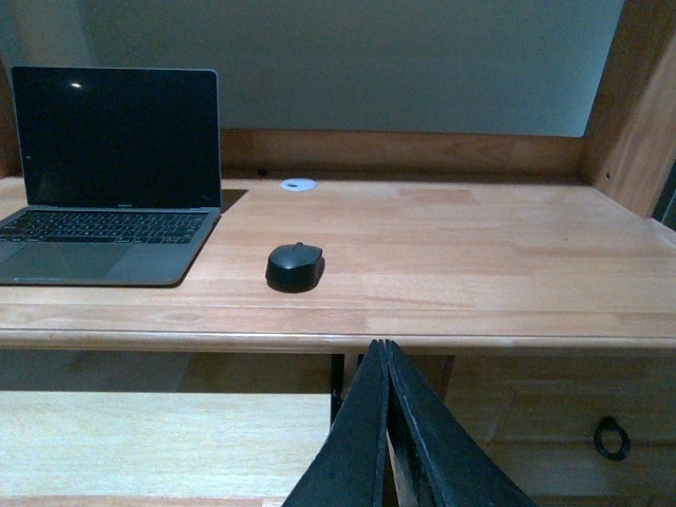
the spot at pixel column 393, row 398 range from camera = 7.9 centimeters.
the mouse @ column 294, row 265 range from camera = 43.2 centimeters.
the spot at pixel column 399, row 374 range from camera = 8.4 centimeters.
the spot at pixel column 438, row 266 range from camera = 49.9 centimeters.
